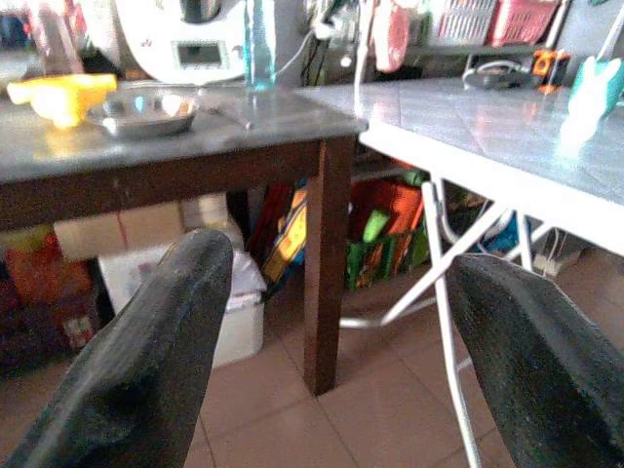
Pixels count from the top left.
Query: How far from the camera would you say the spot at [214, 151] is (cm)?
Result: approximately 55.4 cm
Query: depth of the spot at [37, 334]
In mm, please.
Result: approximately 1064 mm
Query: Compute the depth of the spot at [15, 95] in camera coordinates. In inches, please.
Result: approximately 22.2 in
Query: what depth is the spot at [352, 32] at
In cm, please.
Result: approximately 104.5 cm
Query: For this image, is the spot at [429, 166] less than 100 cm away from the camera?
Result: yes
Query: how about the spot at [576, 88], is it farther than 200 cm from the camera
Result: no
